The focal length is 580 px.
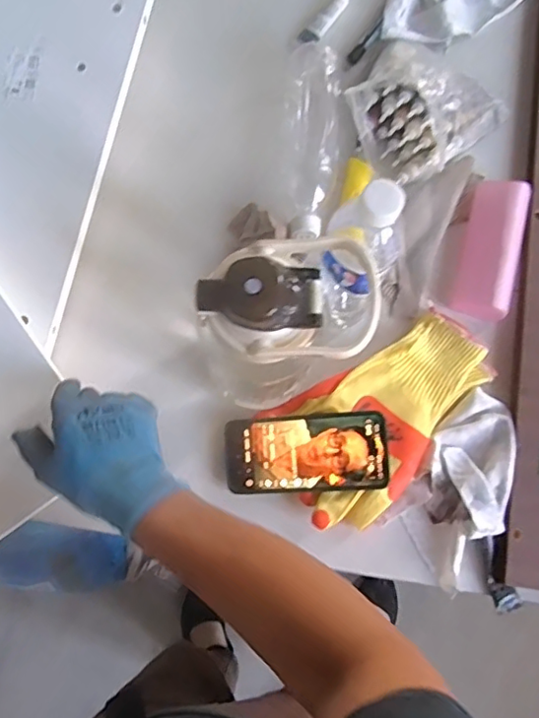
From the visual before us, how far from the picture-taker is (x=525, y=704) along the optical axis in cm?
132.3

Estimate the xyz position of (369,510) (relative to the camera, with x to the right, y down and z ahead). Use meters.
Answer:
(0.098, 0.150, 0.576)

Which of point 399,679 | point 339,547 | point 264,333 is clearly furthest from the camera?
point 339,547

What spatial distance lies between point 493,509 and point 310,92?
485mm

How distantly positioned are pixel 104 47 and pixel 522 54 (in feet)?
1.63

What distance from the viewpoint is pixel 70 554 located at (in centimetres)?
116.0

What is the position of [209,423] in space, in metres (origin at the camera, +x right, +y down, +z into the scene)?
(-0.064, 0.069, 0.616)

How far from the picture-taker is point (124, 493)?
17.26 inches

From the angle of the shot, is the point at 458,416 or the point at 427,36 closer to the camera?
the point at 458,416

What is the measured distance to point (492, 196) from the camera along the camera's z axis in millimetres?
673

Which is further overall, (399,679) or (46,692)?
(46,692)

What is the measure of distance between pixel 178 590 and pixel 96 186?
3.056 feet

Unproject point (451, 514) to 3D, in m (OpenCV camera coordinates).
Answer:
(0.185, 0.159, 0.596)

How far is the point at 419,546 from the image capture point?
0.60 m

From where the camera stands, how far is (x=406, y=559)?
60.0 centimetres

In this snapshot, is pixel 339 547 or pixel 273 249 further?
pixel 339 547

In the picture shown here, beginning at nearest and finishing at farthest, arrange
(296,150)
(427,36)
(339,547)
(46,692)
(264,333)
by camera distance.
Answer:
(264,333), (339,547), (296,150), (427,36), (46,692)

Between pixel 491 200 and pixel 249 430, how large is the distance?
375mm

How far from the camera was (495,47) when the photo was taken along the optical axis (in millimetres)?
735

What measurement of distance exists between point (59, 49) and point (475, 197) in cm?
50.2

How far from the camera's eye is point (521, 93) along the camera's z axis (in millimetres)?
719

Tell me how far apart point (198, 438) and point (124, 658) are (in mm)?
854

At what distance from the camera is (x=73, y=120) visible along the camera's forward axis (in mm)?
652
